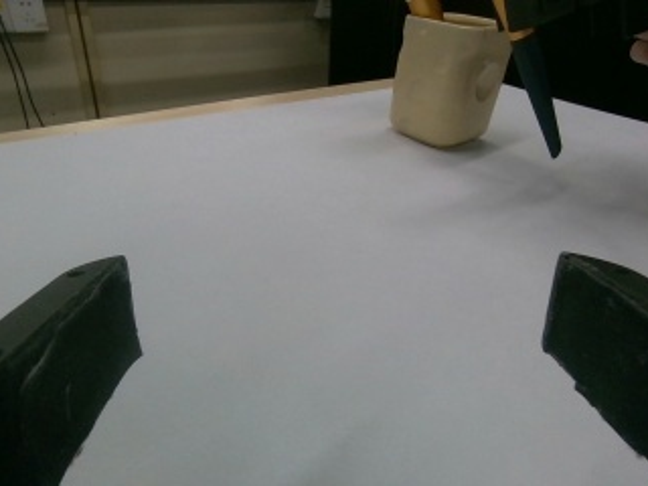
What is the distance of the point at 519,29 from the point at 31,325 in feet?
1.07

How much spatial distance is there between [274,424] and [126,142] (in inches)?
12.21

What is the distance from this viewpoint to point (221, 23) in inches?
59.19

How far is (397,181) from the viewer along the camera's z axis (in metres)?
0.37

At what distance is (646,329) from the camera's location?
7.2 centimetres

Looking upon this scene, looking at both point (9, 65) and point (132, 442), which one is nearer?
point (132, 442)

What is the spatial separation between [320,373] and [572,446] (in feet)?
0.34

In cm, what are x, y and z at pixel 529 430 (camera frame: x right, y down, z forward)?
(8.2, 7.5, 18.1)

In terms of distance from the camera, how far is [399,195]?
345 millimetres

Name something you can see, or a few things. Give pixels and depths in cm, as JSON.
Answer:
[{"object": "cup", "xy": [442, 84], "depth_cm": 40.0}, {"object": "hanging brush handle", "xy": [541, 106], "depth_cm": 32.8}]

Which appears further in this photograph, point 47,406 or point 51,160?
point 51,160

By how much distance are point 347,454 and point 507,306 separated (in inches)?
5.10

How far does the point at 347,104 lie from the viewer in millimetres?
536

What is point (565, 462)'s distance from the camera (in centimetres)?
17.1

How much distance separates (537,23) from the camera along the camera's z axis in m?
0.29

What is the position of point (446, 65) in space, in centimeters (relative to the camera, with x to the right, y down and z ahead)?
(10.6, -15.5, 39.2)

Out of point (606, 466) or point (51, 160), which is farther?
point (51, 160)

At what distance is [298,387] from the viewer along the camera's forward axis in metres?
0.19
